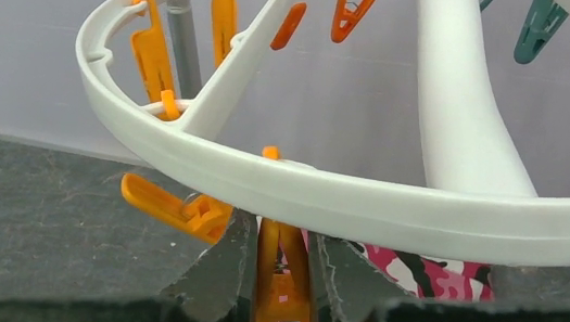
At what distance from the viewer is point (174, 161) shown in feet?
0.419

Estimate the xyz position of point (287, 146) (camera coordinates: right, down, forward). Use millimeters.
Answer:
(4, -23, 757)

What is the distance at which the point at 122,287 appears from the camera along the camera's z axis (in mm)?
634

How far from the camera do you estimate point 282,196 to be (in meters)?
0.111

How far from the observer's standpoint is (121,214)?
0.745 meters

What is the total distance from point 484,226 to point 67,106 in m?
0.883

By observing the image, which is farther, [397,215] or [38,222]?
[38,222]

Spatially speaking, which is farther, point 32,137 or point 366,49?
point 32,137

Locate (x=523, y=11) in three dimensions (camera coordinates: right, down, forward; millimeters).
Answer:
(274, -172, 528)

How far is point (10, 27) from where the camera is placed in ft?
2.574

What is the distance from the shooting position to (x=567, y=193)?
649 mm

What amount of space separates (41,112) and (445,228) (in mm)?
934

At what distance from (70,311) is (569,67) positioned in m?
0.641

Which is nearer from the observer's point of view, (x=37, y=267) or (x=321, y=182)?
(x=321, y=182)

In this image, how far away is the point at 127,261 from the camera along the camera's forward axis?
0.669m

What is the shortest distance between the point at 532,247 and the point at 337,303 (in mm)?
49

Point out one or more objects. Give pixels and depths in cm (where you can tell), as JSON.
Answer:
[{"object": "round white hanger", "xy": [443, 213]}, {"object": "orange clothespin", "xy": [280, 278], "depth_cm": 11.8}]

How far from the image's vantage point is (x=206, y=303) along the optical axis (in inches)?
2.93
